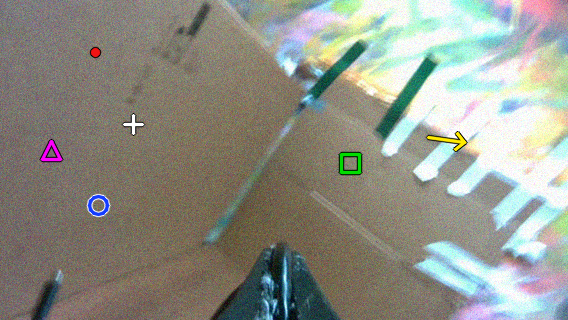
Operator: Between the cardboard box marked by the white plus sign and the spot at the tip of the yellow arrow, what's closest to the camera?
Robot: The cardboard box marked by the white plus sign.
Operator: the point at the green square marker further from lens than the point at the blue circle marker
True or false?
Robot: True.
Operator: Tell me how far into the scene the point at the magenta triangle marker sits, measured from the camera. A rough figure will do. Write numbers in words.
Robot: Forty-five centimetres.
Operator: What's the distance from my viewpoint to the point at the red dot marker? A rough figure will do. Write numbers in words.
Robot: Forty-one centimetres.
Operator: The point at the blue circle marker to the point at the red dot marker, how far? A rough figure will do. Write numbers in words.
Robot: Thirty-three centimetres.
